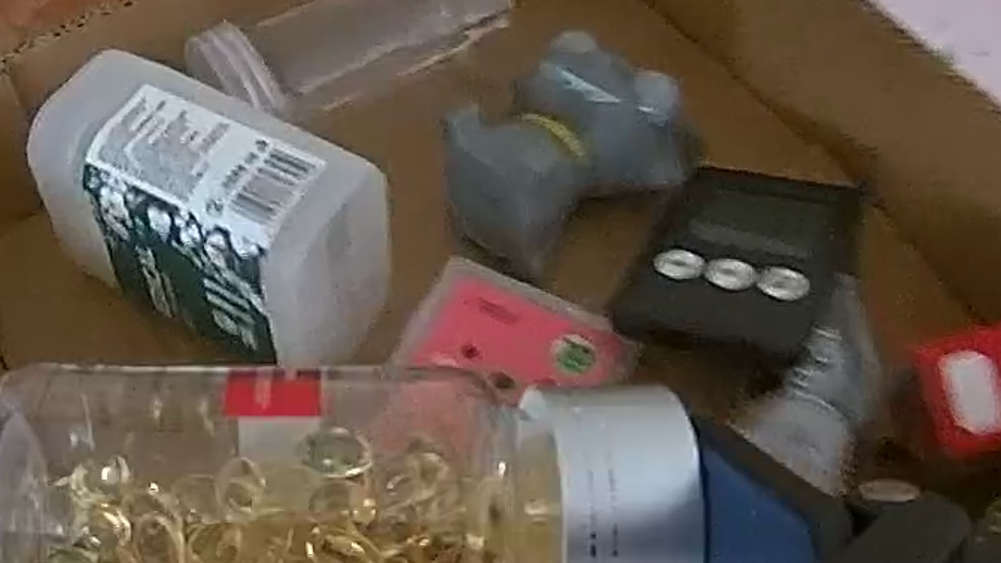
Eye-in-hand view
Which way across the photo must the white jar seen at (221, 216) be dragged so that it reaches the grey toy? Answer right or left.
right

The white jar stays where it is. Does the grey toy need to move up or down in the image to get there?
down

